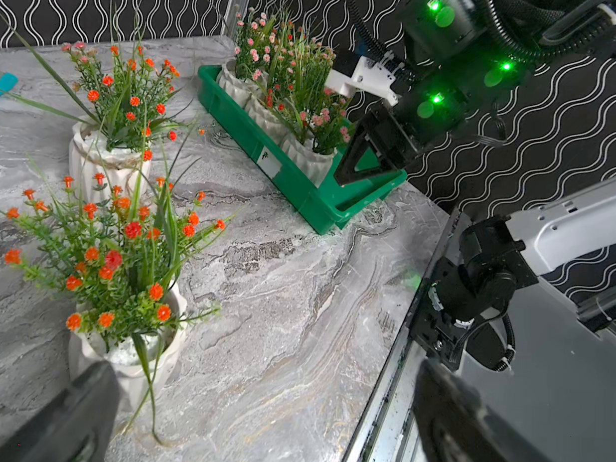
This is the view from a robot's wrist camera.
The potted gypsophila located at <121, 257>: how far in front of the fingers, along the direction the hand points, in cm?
8.3 cm or so.
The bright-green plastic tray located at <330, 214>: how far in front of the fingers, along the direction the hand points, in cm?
37.2 cm or so.
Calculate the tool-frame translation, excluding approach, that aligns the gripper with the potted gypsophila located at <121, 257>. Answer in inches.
Aligning the claw with the potted gypsophila located at <121, 257> in the gripper's own frame takes 3.1 in left and 0.8 in down.
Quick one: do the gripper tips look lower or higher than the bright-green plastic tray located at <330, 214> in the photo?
In the photo, the gripper tips appear lower than the bright-green plastic tray located at <330, 214>.
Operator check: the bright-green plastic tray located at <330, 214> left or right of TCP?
That's right.
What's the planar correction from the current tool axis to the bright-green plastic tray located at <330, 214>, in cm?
The gripper should go 9.4 cm right and 16.5 cm down.
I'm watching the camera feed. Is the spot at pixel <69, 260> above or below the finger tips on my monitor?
The spot at pixel <69, 260> appears above the finger tips in the image.
